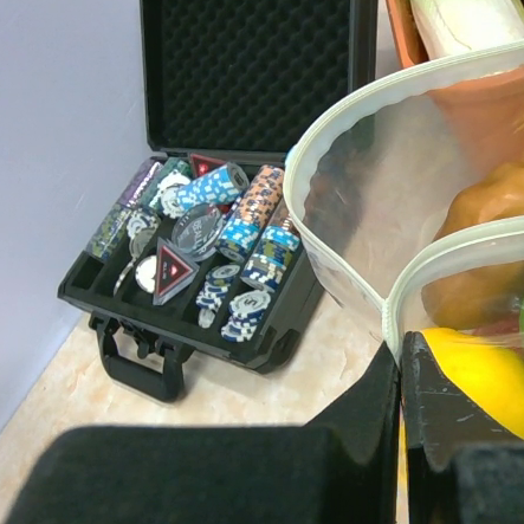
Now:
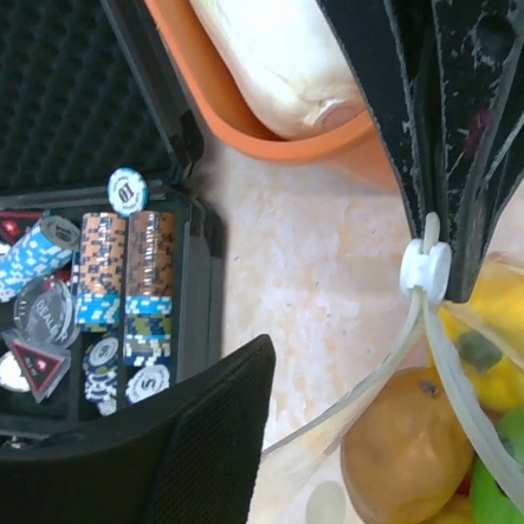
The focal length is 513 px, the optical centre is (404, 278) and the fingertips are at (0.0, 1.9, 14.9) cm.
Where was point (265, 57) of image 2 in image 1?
[459, 33]
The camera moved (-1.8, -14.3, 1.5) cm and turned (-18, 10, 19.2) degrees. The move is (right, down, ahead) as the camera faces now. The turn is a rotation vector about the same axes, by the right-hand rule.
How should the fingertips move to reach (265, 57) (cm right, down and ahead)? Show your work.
Same point in image 1: (459, 33)
Lens distortion: small
Without the rotation = (459, 33) rotated by (18, -10, -19.2) degrees = (235, -201)
Disparity in y = -201 − 57 = -258 px
Pixels from centre = -201 − 278 = -479 px
Depth = (focal length × move down − pixels from centre × move ahead) / disparity = (513 × (-14.3) − (-479) × 1.5) / (-258) = (-7335.9 − (-718.5)) / (-258) = -6617.4 / (-258) = 25.6 cm
Right of the camera = (x − centre x) × depth / focal length = (265 − 404) × 25.6 / 513 = -6.9 cm
Down from the camera = (y − centre y) × depth / focal length = (57 − 278) × 25.6 / 513 = -11.0 cm
Offset = (right, down, depth) − fingertips = (-6.9, -11.0, 25.6) − (0.0, 1.9, 14.9) = (-6.9, -12.9, 10.7) cm
Is that point where the fingertips would close? no
